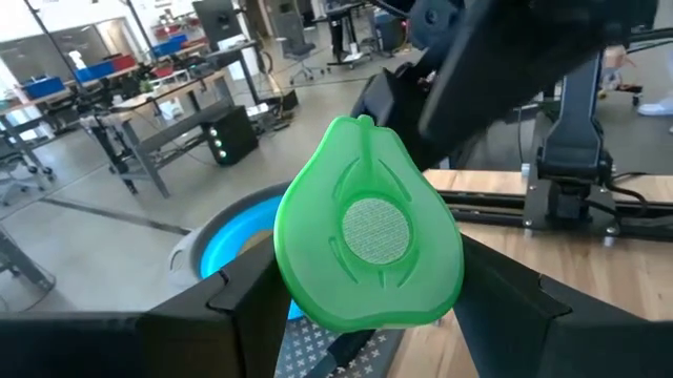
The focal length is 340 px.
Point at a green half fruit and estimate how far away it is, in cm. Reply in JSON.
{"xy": [368, 225], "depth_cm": 8.6}
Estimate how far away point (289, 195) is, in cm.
8.6
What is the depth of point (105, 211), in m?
3.250
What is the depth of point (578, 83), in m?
0.453
